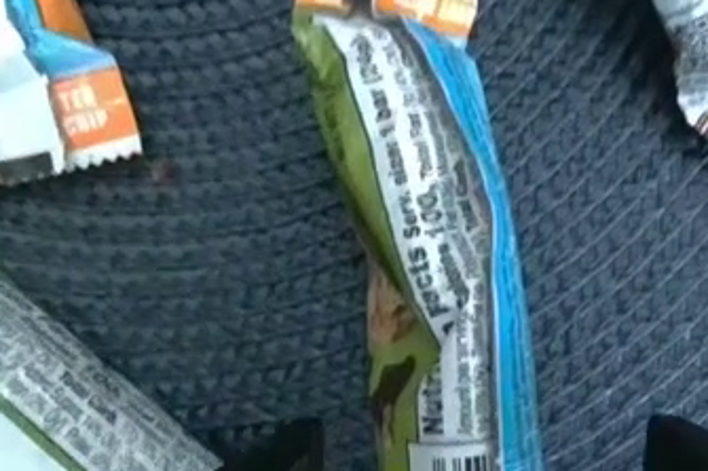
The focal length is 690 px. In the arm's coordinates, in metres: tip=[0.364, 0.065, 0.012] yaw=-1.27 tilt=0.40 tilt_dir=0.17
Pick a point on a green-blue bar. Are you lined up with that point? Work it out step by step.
Green-blue bar: at (449, 385)
Going straight down, the gripper lands at: (487, 442)
Error right in the image ≈ -0.008 m
Error up in the image ≈ 0.010 m
Image right, in the arm's axes = (cos(yaw), sin(yaw)) = (cos(-1.27), sin(-1.27)) = (0.296, -0.955)
Image up, in the arm's axes = (-sin(yaw), cos(yaw)) = (0.955, 0.296)
Move = error right · image right + error up · image up = -0.008 · (0.296, -0.955) + 0.010 · (0.955, 0.296) = (0.007, 0.011) m
Target = tip + move = (0.364, 0.065) + (0.007, 0.011) = (0.371, 0.076) m
Distance to move = √(0.007² + 0.011²) = 0.013 m
Lined up (within 0.02 m)? 0.013 < 0.02, so yes
